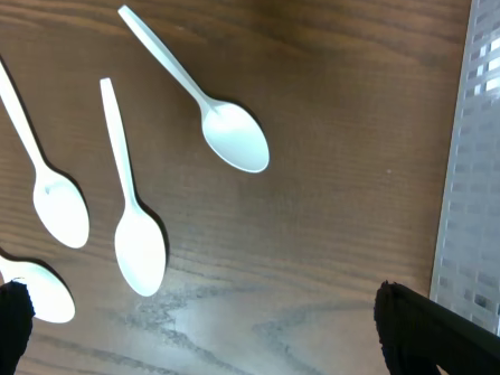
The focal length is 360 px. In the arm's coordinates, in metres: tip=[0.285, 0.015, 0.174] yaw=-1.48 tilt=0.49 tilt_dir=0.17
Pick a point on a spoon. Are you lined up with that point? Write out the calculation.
Spoon: pixel (60, 208)
Going straight down, the gripper lands at: (208, 226)
Error right in the picture ≈ -0.114 m
Error up in the picture ≈ 0.011 m
Picture right, in the arm's axes = (cos(yaw), sin(yaw)) = (cos(-1.48), sin(-1.48)) = (0.091, -0.996)
Picture up, in the arm's axes = (-sin(yaw), cos(yaw)) = (0.996, 0.091)
Move = error right × picture right + error up × picture up = -0.114 × (0.091, -0.996) + 0.011 × (0.996, 0.091) = (0.001, 0.115) m
Target = tip + move = (0.285, 0.015) + (0.001, 0.115) = (0.286, 0.130) m
Length of the move = √(0.001² + 0.115²) = 0.115 m
Lined up (within 0.02 m)? 0.115 ≥ 0.02, so no
